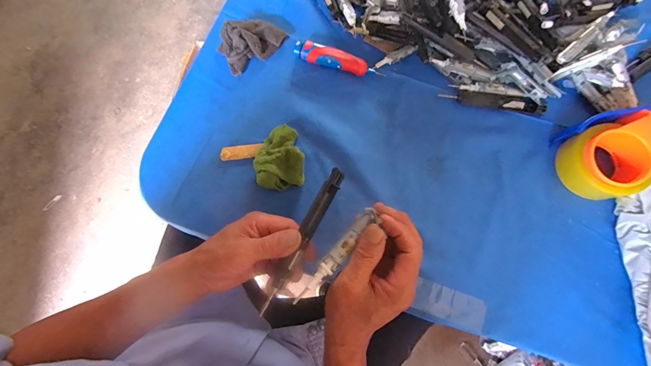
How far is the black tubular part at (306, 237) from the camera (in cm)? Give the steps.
Edges: (339, 171), (259, 315)
Actual span across the view: about 17.7 cm
Apparent span = sqrt((339 - 259)^2 + (315 - 171)^2) = 165 px
Focal length: about 290 px
Depth = focal length * actual span / apparent span = 290 * 17.7 / 165 = 31.1 cm
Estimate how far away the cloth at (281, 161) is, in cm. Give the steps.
Edges: (279, 125), (279, 190)
Actual span across the view: about 9.9 cm
Apparent span = 190 - 125 = 65 px
Depth = focal length * actual span / apparent span = 290 * 9.9 / 65 = 44.2 cm
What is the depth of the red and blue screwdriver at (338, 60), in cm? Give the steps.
Edges: (294, 48), (383, 74)
Actual span across the view: about 16.1 cm
Apparent span = sqrt((383 - 294)^2 + (74 - 48)^2) = 93 px
Depth = focal length * actual span / apparent span = 290 * 16.1 / 93 = 50.2 cm
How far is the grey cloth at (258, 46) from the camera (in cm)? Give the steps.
Edges: (220, 36), (287, 36)
Actual span across the view: about 11.8 cm
Apparent span = 287 - 220 = 67 px
Depth = focal length * actual span / apparent span = 290 * 11.8 / 67 = 51.1 cm
